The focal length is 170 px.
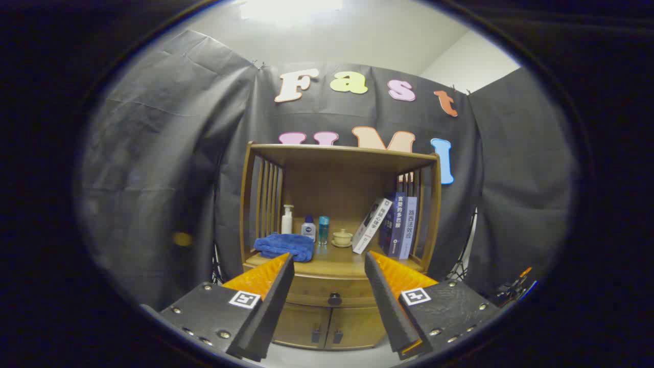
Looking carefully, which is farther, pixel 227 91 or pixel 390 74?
pixel 390 74

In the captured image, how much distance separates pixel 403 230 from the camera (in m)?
0.518

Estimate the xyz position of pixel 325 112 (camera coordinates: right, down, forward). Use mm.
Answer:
(-32, -527, 879)

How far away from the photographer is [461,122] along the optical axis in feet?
2.881

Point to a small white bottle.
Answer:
[308,228]

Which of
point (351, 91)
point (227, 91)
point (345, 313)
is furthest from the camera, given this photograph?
point (351, 91)

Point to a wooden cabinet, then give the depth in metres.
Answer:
(334, 256), 0.537 metres

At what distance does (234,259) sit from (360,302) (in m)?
0.691

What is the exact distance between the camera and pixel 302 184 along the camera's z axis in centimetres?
77.3

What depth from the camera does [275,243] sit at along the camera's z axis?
473 mm

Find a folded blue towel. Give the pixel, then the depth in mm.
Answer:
[284,247], 463 mm

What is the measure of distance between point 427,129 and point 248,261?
3.954 ft

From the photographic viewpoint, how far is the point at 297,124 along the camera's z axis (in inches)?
34.37

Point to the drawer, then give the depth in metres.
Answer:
[332,292], 0.370 metres

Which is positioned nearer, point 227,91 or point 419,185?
point 419,185

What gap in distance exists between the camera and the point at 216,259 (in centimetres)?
70.4

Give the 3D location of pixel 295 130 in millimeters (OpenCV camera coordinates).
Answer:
(-200, -391, 869)

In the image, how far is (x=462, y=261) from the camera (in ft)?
2.711

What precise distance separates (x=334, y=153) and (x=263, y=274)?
1.358 feet

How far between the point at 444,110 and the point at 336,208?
1153 mm

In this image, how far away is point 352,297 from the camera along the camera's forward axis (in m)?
0.370

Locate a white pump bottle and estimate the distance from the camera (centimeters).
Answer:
(287,220), 67.1 centimeters
